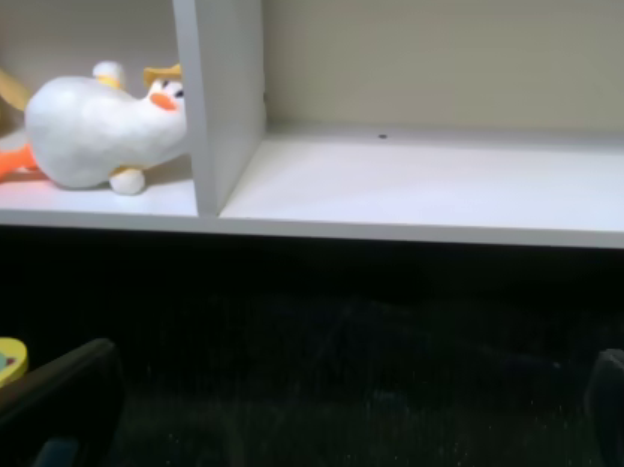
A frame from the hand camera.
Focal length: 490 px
Which side of the image, left or right, is farther from the white goose plush?
A: left
B: right
Answer:
B
Sweeping right in the camera image, does the gripper travel toward or away from the white goose plush?
A: toward
B: away from
Answer:
B
